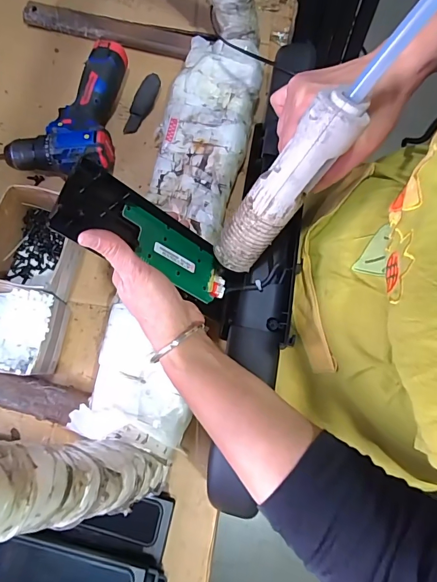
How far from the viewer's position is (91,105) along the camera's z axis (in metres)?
0.51

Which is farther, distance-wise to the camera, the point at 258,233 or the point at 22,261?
the point at 22,261

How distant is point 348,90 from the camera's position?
24.6cm

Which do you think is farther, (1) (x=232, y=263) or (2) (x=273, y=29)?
(2) (x=273, y=29)

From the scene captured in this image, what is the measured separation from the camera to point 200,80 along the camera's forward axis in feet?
1.73

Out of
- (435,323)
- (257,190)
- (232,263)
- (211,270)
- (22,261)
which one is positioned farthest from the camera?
(22,261)

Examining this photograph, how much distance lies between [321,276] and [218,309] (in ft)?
0.33

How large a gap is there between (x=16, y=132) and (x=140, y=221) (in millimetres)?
349

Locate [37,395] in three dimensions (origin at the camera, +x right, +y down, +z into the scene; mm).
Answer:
(-210, 118, 446)

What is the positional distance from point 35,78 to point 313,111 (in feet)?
1.74

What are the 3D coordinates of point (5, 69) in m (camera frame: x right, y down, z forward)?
(-0.345, -0.359, 0.563)

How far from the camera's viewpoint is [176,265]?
36.3 centimetres

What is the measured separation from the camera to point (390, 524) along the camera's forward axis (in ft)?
0.86

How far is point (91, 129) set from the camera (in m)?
0.48

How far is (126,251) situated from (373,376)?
0.21 m

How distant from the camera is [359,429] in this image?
0.37 metres

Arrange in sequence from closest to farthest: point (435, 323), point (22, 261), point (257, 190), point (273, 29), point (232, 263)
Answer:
point (435, 323) < point (257, 190) < point (232, 263) < point (22, 261) < point (273, 29)

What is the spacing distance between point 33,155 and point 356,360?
466mm

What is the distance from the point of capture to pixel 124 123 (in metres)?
0.55

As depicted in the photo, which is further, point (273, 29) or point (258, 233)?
point (273, 29)

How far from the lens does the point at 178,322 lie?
312 mm

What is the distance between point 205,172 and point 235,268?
0.19 metres

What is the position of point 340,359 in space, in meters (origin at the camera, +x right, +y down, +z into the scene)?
(0.099, 0.053, 0.341)
